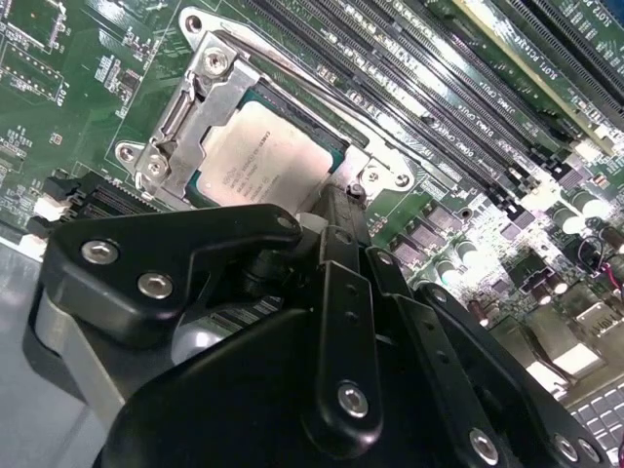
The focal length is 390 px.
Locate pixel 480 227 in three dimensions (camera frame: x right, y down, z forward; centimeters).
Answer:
(7.3, -0.1, 16.7)

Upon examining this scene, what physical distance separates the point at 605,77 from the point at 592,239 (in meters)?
0.071

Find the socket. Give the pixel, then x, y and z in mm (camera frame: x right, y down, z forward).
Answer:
(210, 76), at (-35, -53, 133)

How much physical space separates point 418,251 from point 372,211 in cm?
2.7

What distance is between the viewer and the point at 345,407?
0.063 m

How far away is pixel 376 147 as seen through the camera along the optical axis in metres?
0.148

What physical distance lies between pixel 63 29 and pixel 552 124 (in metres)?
0.174

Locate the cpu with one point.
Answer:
(261, 150)

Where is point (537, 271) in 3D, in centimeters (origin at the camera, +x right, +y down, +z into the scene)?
(10.0, 1.8, 16.8)

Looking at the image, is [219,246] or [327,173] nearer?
[219,246]

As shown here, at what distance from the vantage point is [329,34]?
129mm

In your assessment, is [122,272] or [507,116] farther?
[507,116]

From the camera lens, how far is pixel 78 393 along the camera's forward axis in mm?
78

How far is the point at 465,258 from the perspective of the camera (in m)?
0.164

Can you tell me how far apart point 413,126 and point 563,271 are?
10.2 centimetres

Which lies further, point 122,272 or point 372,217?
point 372,217

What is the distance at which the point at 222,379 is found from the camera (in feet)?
0.217

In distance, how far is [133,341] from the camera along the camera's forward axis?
2.77 inches

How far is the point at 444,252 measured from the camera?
6.82 inches
